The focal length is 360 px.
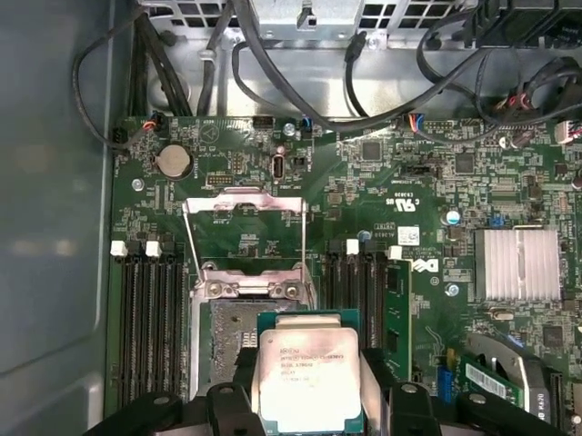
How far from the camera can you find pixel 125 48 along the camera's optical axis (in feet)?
0.781

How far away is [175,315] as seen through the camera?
0.219 metres

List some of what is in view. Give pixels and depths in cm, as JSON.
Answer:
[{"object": "cpu cover", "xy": [243, 193], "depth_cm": 22.2}]

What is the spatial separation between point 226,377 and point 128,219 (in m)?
0.114

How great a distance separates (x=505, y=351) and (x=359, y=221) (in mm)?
101

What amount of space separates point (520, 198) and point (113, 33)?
0.266 m

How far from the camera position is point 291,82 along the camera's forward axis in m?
0.244

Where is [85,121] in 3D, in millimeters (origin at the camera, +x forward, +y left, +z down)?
(191, 108, -54)

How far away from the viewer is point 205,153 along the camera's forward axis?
227 millimetres

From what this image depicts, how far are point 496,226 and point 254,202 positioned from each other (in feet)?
0.493

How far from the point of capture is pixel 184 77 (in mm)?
248

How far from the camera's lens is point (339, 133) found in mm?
227

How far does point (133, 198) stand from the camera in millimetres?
225

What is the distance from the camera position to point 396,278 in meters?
0.198

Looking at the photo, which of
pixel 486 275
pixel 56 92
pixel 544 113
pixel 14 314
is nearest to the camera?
pixel 14 314

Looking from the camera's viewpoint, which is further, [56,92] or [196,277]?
[196,277]

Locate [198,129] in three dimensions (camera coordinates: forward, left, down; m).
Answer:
(0.228, 0.057, -0.059)
